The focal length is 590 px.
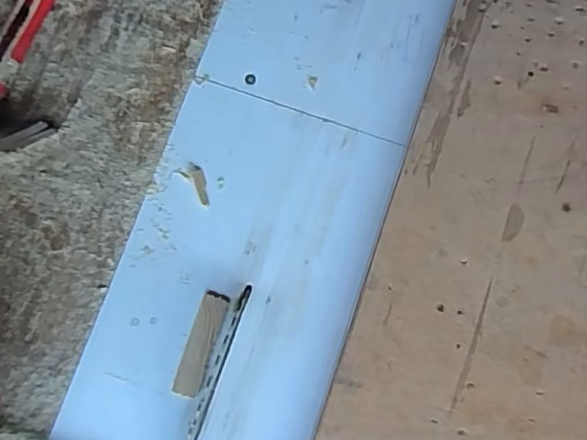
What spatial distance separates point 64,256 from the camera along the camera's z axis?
1.329 feet

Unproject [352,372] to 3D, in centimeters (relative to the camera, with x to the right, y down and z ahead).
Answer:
(3.7, 9.6, 37.4)

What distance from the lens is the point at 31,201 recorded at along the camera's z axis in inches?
16.20

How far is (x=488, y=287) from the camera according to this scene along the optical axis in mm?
383

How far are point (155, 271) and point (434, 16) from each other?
27.4 cm

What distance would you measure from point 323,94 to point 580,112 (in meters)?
0.18

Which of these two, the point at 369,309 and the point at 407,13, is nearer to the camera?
the point at 369,309

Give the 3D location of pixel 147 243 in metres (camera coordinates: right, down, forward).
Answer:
(-0.100, 0.016, 0.406)

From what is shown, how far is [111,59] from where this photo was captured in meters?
0.42

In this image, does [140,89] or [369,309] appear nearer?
[369,309]

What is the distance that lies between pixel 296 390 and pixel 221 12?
27.5 centimetres

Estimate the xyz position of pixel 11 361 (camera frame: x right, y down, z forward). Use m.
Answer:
(-0.188, 0.094, 0.395)

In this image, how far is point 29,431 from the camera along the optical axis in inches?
15.30

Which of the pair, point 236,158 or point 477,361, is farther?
point 236,158

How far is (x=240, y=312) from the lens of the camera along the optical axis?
0.40 meters

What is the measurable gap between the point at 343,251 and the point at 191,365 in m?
0.13

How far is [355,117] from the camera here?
0.42 metres

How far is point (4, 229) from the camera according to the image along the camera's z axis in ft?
1.34

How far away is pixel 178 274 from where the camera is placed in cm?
40.2

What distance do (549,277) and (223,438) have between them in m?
0.24

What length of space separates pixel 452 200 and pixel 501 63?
0.346 ft
